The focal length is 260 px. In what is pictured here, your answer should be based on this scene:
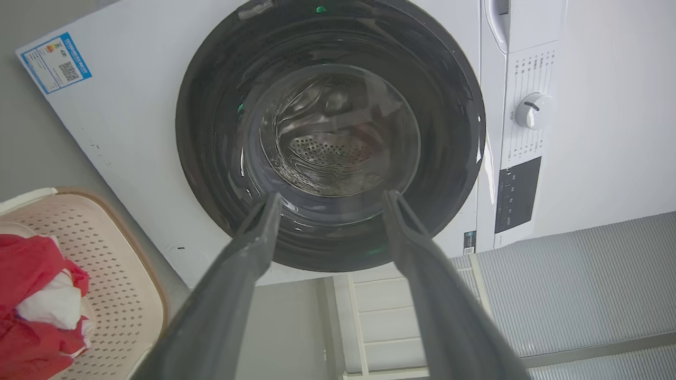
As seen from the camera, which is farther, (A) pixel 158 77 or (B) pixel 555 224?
(B) pixel 555 224

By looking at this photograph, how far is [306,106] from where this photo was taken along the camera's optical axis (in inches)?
18.42

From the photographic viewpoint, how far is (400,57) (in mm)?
356

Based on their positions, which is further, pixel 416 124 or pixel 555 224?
pixel 555 224

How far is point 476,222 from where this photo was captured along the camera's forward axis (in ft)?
1.74

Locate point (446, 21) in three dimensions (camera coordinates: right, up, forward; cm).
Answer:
(15.7, 22.7, 36.1)

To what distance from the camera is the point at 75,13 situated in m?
0.37

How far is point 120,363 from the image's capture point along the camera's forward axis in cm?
39.2

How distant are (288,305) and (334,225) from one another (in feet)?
2.88

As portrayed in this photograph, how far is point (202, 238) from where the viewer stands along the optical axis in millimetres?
563

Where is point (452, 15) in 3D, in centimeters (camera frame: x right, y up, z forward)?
(16.5, 23.5, 35.7)

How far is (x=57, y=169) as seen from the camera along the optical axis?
444 mm

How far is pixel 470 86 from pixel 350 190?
28.7 centimetres

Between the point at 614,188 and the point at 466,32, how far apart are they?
0.51 m

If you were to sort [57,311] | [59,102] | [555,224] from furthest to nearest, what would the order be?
1. [555,224]
2. [59,102]
3. [57,311]

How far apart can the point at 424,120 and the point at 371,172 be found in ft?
0.50

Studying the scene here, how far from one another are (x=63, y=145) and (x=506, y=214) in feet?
2.89

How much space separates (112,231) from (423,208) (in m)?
0.52

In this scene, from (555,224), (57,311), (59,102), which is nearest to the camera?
(57,311)

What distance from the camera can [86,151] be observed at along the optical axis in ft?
1.56

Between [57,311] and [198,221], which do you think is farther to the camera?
[198,221]

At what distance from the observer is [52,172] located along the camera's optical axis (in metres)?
0.44

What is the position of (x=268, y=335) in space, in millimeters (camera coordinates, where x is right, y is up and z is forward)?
(-267, -608, 1002)
